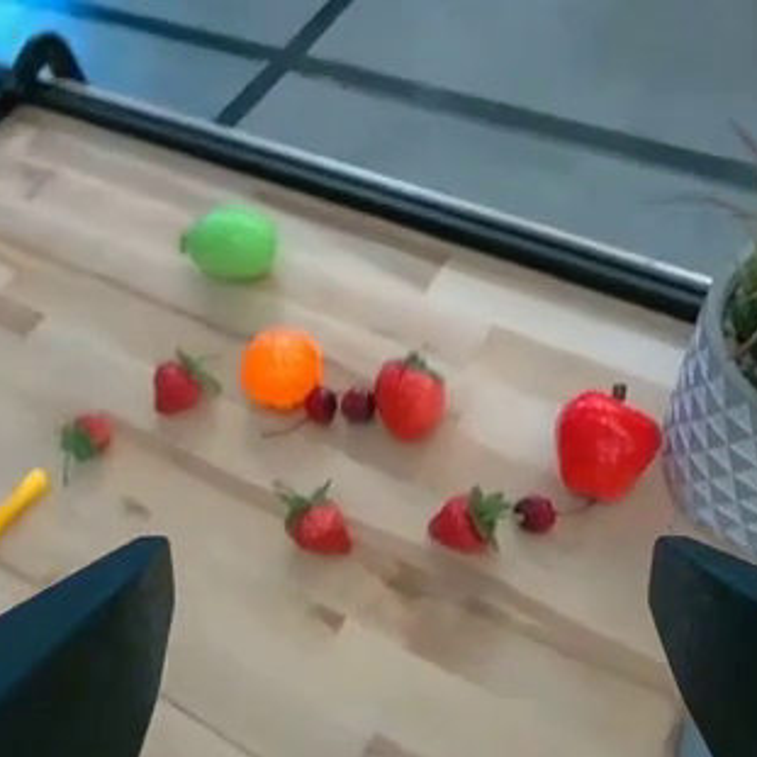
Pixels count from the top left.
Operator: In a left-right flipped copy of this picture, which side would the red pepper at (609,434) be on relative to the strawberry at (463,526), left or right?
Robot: Left
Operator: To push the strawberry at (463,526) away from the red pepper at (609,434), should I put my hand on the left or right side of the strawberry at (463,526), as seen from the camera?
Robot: Right
